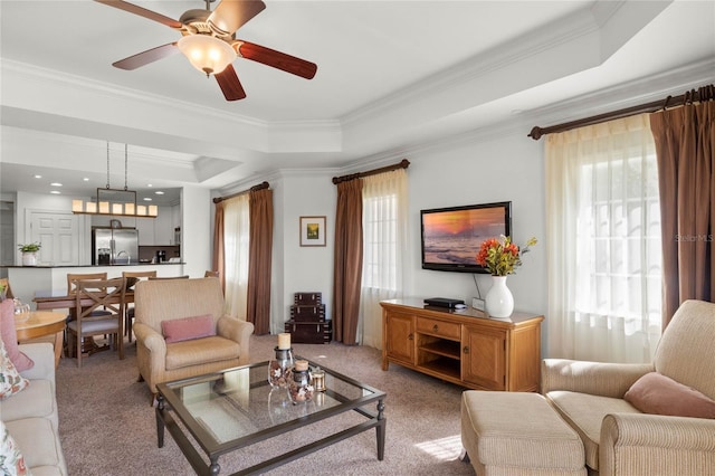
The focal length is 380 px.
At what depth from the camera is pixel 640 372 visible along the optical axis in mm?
2162

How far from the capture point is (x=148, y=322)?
338 cm

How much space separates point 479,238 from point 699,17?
2.09 metres

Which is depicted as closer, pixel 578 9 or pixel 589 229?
pixel 578 9

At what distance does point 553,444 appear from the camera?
167 cm

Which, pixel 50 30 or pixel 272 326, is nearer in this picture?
pixel 50 30

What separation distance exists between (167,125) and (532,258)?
3621 mm

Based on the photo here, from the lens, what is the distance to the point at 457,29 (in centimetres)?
254

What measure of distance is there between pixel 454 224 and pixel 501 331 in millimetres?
1251

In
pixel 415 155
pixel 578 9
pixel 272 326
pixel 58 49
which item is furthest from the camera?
pixel 272 326

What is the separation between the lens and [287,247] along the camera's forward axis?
543 centimetres

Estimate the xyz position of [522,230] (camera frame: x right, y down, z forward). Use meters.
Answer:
(1.45, -0.06, 3.38)

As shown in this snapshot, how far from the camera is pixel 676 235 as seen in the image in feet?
7.86

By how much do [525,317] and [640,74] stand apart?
1871 millimetres

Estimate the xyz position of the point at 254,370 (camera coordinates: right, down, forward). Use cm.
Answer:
(-75, 96, 276)

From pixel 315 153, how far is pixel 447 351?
104 inches

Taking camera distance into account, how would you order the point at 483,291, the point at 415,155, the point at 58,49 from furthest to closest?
the point at 415,155 → the point at 483,291 → the point at 58,49

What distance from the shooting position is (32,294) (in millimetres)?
5230

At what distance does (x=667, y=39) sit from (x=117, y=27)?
330 cm

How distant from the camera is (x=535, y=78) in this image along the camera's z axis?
2695 millimetres

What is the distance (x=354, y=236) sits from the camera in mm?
4887

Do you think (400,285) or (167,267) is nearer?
(400,285)

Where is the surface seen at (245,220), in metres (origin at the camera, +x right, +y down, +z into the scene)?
(-1.86, -0.29, 6.34)
